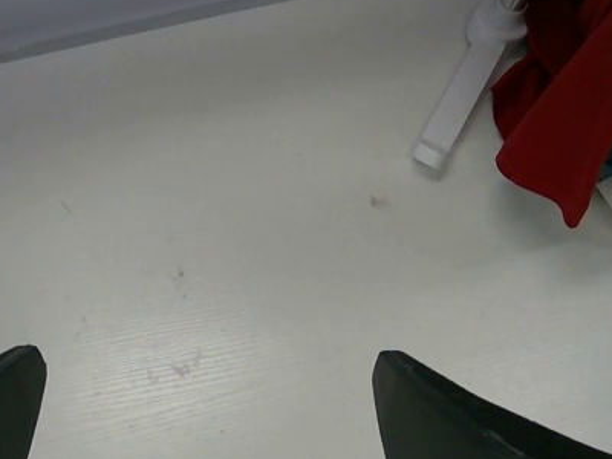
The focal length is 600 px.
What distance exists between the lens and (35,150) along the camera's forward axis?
0.579 meters

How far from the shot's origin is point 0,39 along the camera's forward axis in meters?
0.629

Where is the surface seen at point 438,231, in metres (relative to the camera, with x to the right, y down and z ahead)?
(0.118, 0.003, 0.565)

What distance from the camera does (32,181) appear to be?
564 mm

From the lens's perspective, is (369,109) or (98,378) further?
(369,109)

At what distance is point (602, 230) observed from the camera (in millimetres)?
577

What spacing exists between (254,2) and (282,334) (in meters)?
0.375

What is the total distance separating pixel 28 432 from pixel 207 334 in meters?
0.378

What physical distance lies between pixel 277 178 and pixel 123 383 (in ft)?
0.783

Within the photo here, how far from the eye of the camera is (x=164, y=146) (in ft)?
1.933

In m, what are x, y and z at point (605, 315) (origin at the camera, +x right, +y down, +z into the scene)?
(0.254, 0.076, 0.541)

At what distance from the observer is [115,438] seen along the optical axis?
464mm

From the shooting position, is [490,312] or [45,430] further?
[490,312]

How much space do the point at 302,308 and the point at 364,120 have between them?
20.6cm

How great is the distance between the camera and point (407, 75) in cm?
64.1

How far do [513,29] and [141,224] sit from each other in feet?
1.333

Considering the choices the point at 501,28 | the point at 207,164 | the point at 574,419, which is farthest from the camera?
the point at 501,28

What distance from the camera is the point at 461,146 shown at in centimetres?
60.8

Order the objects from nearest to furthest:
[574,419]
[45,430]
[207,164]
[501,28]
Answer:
[45,430], [574,419], [207,164], [501,28]

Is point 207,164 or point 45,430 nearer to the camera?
point 45,430

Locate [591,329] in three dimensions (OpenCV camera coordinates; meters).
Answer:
(0.241, 0.087, 0.535)

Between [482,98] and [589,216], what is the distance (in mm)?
151

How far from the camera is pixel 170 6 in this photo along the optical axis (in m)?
0.665
